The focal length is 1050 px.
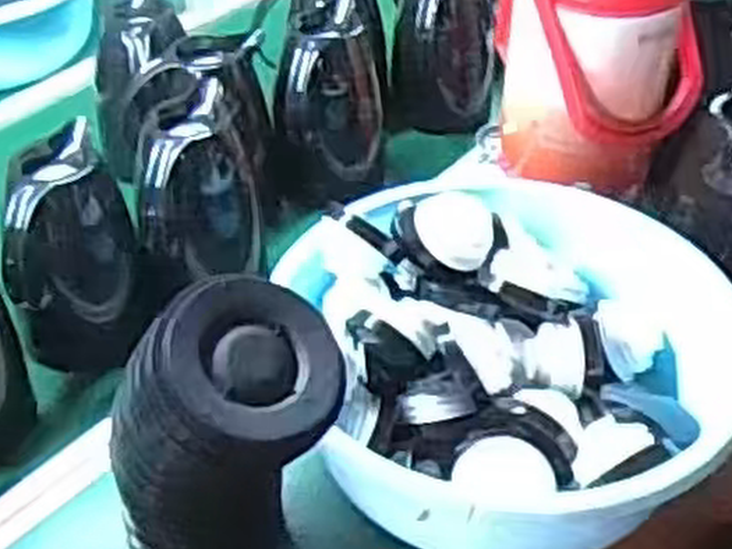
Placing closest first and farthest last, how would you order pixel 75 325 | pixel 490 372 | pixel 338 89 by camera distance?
1. pixel 490 372
2. pixel 75 325
3. pixel 338 89

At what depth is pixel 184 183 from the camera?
95.8 cm

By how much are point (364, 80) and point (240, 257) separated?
0.263 meters

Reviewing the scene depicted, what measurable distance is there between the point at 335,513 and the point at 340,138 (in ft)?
1.586

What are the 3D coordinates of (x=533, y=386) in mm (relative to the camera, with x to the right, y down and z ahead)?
(132, 89, 854)

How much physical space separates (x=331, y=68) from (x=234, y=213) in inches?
7.95

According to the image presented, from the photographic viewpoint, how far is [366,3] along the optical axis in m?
1.228

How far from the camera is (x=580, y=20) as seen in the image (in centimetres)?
94.2

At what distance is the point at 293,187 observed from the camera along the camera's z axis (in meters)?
1.164

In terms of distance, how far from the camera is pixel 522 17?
1005 millimetres

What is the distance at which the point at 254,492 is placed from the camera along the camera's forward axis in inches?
30.58

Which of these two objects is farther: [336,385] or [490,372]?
[490,372]

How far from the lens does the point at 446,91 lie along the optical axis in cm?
124.8

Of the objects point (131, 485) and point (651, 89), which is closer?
point (131, 485)

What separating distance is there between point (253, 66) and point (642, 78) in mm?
397

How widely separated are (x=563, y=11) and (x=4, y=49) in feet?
3.194

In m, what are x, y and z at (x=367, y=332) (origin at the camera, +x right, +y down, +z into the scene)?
(0.001, 0.045, 0.827)

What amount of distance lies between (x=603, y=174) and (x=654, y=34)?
0.163 m

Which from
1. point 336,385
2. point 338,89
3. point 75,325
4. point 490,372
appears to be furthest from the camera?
point 338,89

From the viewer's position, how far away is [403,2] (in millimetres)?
1276

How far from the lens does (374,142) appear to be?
1.191 meters

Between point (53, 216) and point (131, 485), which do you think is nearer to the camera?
point (131, 485)

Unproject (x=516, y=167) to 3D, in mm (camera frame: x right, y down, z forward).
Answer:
(155, -111, 1100)
